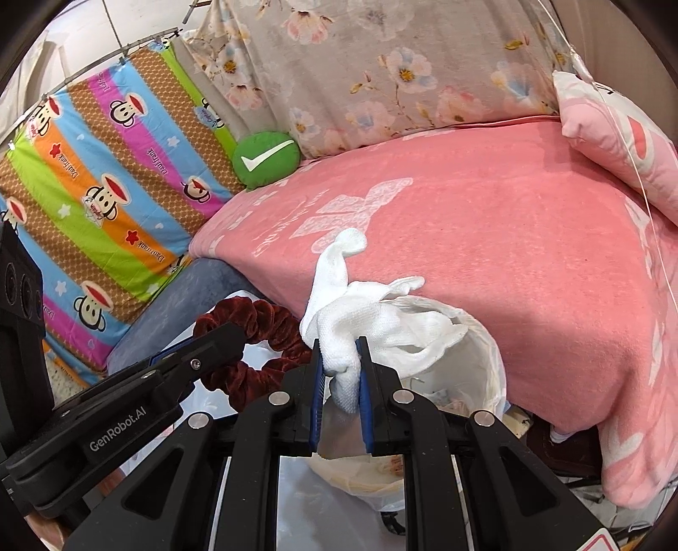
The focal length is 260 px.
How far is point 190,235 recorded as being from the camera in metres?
1.09

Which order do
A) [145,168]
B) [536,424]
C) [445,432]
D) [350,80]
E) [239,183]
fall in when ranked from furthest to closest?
[239,183] > [145,168] > [350,80] > [536,424] > [445,432]

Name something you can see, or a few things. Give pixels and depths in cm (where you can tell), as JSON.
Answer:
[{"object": "metal rail", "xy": [127, 47]}, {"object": "striped monkey-print fabric", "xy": [98, 191]}, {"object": "white glove", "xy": [360, 314], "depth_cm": 12.1}, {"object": "white plastic bag", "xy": [479, 356], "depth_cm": 25.8}]

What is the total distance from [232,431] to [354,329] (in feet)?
0.23

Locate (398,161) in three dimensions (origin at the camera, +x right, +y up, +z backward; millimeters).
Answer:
(158, 342, -657)

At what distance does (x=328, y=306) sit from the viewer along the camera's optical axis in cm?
12.1

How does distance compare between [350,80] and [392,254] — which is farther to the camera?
[350,80]

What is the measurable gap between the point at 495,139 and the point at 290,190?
70.9cm

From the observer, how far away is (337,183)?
0.73 m

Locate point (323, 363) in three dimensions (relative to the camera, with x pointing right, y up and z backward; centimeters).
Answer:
(-0.7, -3.1, -10.1)

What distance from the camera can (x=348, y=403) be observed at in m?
0.11

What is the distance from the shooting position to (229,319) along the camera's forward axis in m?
0.14

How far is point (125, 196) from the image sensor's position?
2.558 feet

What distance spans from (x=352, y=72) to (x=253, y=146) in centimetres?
66.1

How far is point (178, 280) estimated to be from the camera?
1.02 metres

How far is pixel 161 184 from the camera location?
908 mm

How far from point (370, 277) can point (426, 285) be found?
0.290 feet

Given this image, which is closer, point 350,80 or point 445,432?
point 445,432
